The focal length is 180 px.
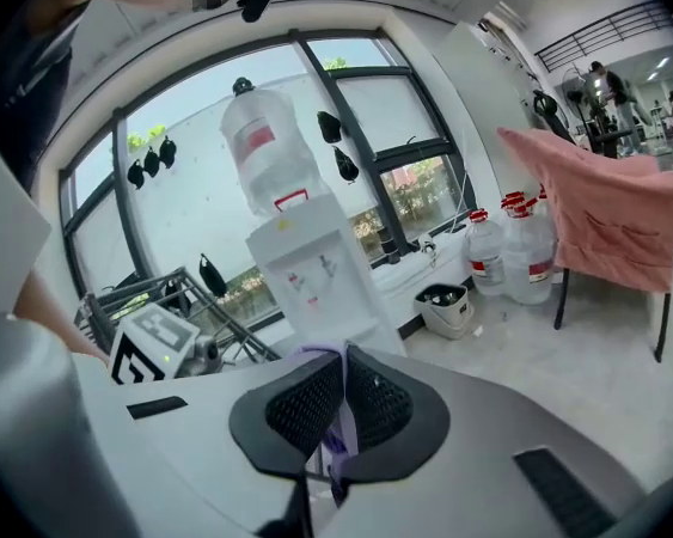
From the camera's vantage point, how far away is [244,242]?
108.7cm

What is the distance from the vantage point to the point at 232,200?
1.035 metres

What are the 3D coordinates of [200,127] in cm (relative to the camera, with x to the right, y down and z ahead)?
(-98.1, -98.6, 90.3)

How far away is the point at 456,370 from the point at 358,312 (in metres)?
0.550

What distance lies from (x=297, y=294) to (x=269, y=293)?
0.708 m

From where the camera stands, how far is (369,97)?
1057mm

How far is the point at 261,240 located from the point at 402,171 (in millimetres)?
1228

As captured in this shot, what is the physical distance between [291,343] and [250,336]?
0.696 ft

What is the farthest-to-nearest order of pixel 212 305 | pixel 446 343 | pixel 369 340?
pixel 446 343
pixel 212 305
pixel 369 340

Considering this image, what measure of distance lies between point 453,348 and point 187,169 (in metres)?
1.914

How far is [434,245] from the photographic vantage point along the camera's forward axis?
1.013 metres

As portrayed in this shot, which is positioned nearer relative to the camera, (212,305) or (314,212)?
(314,212)

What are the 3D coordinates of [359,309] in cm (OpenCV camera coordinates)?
(6.7, 11.9, 52.6)

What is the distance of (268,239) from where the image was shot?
1.590 ft

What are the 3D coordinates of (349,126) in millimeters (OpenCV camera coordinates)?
(80, -977, 1033)

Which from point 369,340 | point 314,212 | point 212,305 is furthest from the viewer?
point 212,305

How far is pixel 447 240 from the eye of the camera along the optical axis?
1.055 metres

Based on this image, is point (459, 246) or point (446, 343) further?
point (459, 246)

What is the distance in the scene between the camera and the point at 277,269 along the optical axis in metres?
0.514

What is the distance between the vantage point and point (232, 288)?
1.107 metres

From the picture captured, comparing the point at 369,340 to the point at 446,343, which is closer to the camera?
the point at 369,340

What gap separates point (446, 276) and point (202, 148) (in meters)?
1.818

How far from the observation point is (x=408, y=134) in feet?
3.785
